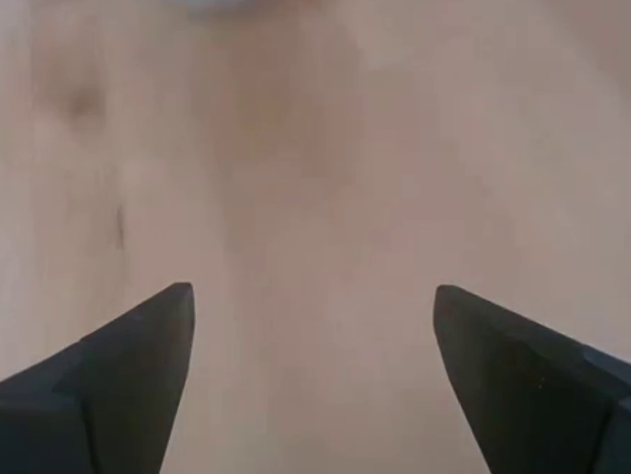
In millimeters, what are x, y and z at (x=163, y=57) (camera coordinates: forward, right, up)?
(276, -94, 111)

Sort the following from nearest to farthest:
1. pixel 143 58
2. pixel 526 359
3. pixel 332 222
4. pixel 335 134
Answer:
pixel 526 359 < pixel 332 222 < pixel 335 134 < pixel 143 58

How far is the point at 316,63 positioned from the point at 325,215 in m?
0.098

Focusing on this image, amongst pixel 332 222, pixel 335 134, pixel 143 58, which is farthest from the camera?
pixel 143 58

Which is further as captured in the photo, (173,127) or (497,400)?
(173,127)

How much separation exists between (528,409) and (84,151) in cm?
25.3

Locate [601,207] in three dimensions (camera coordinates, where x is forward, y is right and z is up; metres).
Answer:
(0.202, 0.121, 0.012)

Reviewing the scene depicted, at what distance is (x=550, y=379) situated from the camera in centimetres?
7.1

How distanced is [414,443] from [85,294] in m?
0.159

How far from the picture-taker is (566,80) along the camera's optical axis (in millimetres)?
232

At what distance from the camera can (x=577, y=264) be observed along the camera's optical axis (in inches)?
7.58

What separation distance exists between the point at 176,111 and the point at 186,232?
7.9 cm

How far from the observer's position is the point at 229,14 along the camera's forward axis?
28.3cm

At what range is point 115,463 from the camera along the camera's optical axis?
65mm

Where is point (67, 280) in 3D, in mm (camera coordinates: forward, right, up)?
(216, -122, -21)

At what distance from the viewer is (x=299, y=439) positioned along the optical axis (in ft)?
0.574

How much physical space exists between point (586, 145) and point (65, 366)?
22.7cm

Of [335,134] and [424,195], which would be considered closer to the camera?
[424,195]

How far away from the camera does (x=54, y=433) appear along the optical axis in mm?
49

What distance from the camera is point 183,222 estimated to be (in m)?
0.224

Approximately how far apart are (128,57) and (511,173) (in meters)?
0.233

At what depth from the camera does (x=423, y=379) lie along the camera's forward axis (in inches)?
7.08

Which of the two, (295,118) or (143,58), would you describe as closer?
(295,118)
